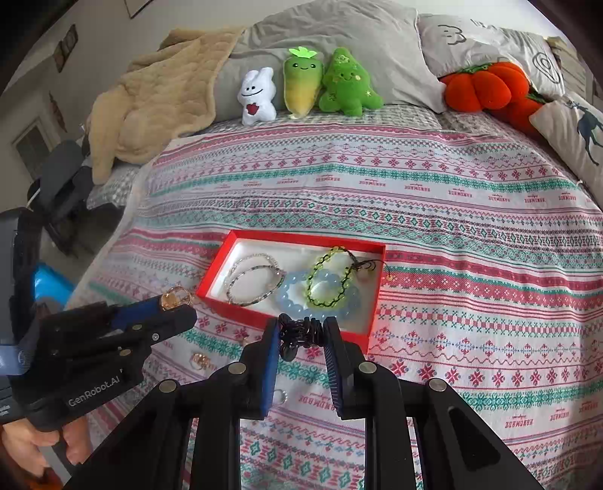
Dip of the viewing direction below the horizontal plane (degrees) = 50
